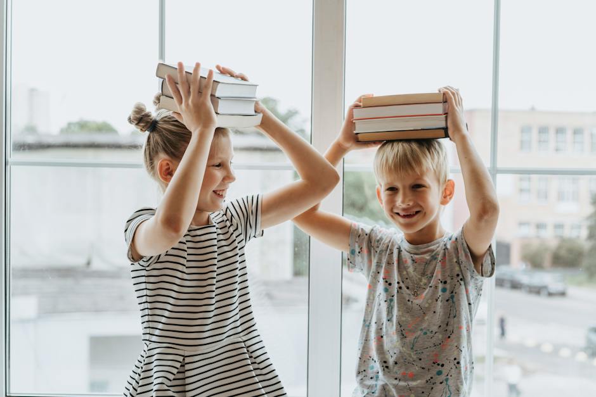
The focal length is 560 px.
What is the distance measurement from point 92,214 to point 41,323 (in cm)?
39

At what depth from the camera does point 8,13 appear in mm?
1807

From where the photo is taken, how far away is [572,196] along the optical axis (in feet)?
5.92

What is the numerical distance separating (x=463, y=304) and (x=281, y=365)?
662 mm

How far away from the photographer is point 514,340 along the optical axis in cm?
182

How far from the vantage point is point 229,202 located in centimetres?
159

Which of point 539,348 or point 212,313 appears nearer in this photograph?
point 212,313

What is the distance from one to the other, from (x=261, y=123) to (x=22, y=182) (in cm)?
86

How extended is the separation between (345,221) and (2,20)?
1.26 meters

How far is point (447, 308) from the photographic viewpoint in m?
1.47

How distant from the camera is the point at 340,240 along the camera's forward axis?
1.62 m

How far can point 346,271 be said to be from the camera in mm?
1827

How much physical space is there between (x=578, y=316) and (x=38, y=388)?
1.78 m

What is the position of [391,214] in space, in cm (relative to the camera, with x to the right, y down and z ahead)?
(25, 4, 153)

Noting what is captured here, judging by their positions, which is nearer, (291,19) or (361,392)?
(361,392)

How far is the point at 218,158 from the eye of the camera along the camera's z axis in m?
1.44

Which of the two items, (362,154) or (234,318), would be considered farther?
(362,154)

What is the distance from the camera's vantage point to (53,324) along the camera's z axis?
1845 millimetres

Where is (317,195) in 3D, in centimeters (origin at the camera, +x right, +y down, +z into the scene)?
(5, -1, 153)

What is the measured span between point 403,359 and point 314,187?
508 millimetres

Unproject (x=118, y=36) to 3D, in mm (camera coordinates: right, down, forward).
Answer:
(-576, -520, 1811)
